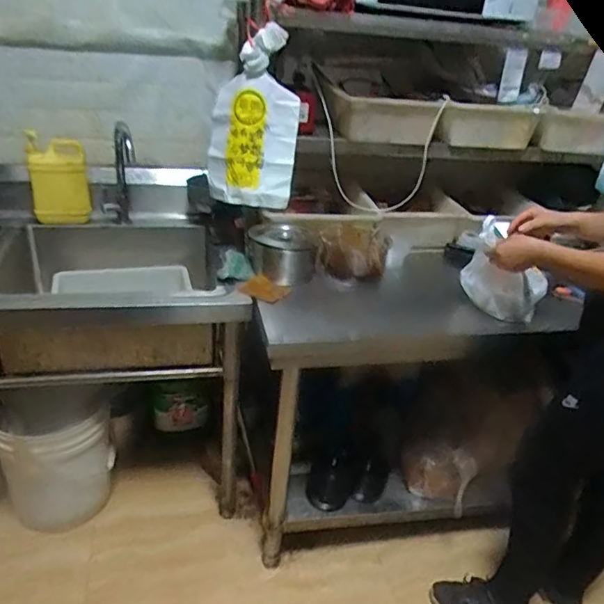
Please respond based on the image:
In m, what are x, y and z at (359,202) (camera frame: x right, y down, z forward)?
(0.171, -0.298, 1.636)

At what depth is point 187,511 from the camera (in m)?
1.649

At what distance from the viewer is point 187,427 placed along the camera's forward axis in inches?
74.58

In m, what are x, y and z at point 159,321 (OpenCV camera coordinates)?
(-0.325, 0.043, 1.246)

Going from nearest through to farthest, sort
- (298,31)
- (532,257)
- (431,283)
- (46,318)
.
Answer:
(532,257), (46,318), (298,31), (431,283)

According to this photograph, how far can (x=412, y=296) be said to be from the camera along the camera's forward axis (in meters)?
1.673

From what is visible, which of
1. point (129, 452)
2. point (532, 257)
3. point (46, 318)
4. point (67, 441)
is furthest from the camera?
point (129, 452)

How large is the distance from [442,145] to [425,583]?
1.206 meters

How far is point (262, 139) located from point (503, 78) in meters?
0.681

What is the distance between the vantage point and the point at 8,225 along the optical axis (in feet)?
4.919

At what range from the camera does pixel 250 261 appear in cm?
135.5

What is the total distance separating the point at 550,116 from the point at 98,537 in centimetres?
171.8

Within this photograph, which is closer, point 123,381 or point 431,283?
point 123,381

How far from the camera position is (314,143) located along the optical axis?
1.528m

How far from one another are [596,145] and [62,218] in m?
1.567

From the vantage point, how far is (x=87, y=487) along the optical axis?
1579 mm

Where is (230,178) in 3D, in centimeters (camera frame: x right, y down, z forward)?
(-17.6, -30.5, 135.4)

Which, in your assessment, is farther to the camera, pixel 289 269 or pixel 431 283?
pixel 431 283

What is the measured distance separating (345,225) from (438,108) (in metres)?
0.395

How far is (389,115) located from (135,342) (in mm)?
856

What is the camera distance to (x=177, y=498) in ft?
5.541

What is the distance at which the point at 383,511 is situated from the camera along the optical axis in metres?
1.564

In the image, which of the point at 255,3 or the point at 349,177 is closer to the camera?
the point at 255,3
